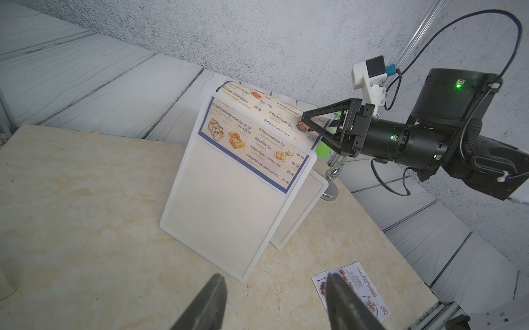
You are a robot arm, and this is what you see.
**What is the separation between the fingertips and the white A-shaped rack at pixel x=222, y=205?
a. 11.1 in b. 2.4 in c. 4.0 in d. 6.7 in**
a

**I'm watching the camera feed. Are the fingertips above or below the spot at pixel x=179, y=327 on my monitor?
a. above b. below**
a

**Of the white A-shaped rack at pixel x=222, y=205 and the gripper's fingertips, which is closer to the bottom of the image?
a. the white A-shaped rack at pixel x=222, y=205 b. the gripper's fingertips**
b

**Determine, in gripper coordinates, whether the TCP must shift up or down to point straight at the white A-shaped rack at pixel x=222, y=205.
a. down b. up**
a

